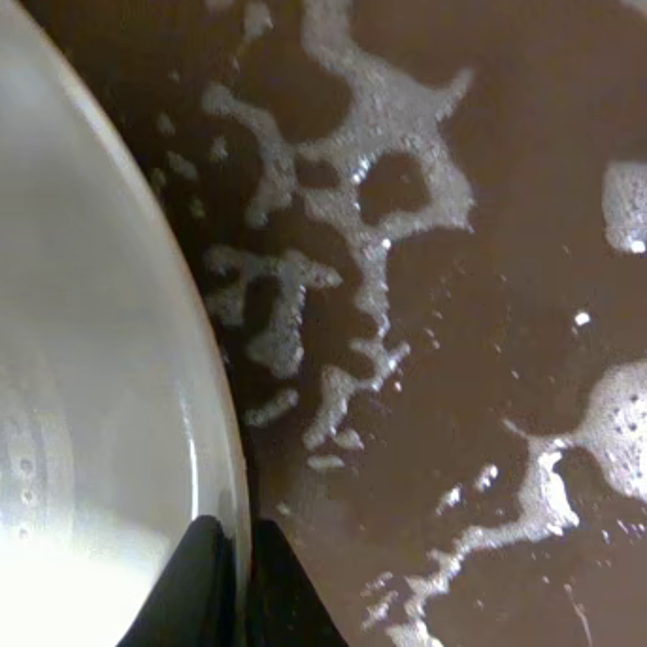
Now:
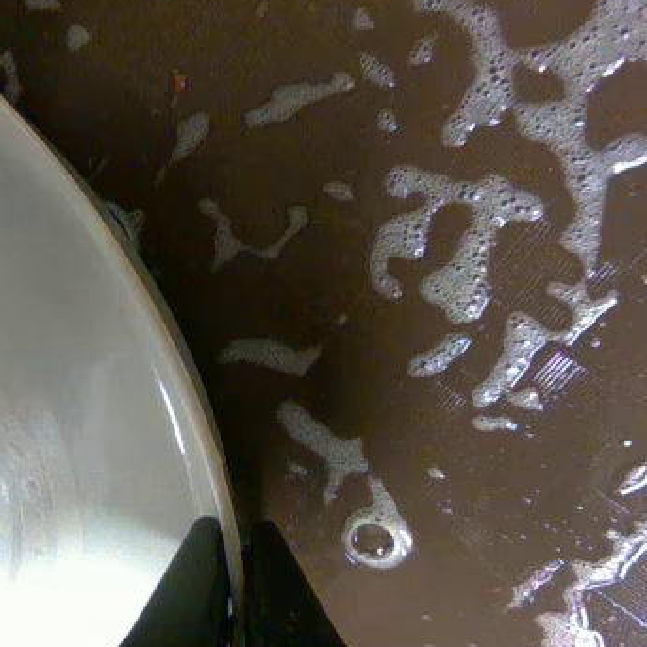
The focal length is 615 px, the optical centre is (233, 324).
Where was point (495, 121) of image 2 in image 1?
[286, 205]
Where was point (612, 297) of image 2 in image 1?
[403, 348]
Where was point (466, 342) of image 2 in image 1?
[291, 393]
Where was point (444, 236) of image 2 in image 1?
[259, 304]
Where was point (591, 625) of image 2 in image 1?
[432, 632]
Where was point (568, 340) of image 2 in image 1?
[374, 387]
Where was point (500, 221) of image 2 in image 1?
[303, 289]
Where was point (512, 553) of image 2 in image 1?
[357, 574]
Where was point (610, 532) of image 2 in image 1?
[434, 550]
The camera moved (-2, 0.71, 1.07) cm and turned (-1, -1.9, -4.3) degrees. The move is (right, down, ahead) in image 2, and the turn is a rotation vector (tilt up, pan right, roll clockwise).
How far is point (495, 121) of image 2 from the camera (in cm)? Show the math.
In image 1: (286, 205)
Lens distortion: small
With the camera's turn undone = (286, 205) rotated by (1, 1.9, 4.3) degrees = (316, 198)
Shift in x = 316 − 495 = -179 px
Pixels from centre = 316 − 233 = 83 px
Depth = (focal length × move right − pixels from centre × move ahead) / shift = (615 × (-2) − 83 × 1.07) / (-179) = (-1230 − 88.81) / (-179) = -1318.81 / (-179) = 7.4 cm
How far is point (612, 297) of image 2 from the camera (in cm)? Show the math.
In image 1: (403, 348)
Lens distortion: small
With the camera's turn undone = (403, 348) rotated by (1, 1.9, 4.3) degrees = (423, 351)
Shift in x = 423 − 612 = -189 px
Pixels from centre = 423 − 233 = 190 px
Depth = (focal length × move right − pixels from centre × move ahead) / shift = (615 × (-2) − 190 × 1.07) / (-189) = (-1230 − 203.3) / (-189) = -1433.3 / (-189) = 7.6 cm
